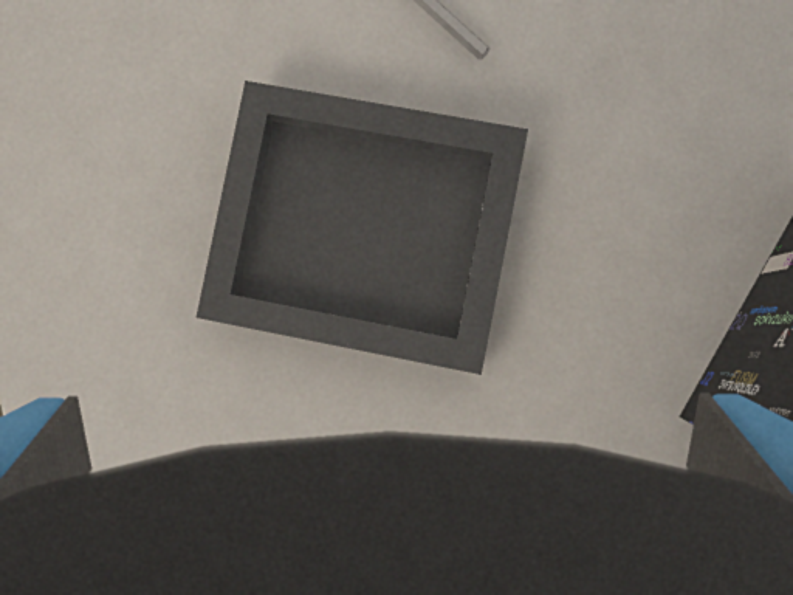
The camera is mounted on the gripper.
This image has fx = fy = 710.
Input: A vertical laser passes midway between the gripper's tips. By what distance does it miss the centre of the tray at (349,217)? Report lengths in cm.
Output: 4.8 cm
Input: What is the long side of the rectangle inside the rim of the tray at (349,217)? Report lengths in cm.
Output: 6.6 cm
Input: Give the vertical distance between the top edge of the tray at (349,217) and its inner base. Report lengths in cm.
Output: 0.8 cm
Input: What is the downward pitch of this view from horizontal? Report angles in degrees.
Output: 85°
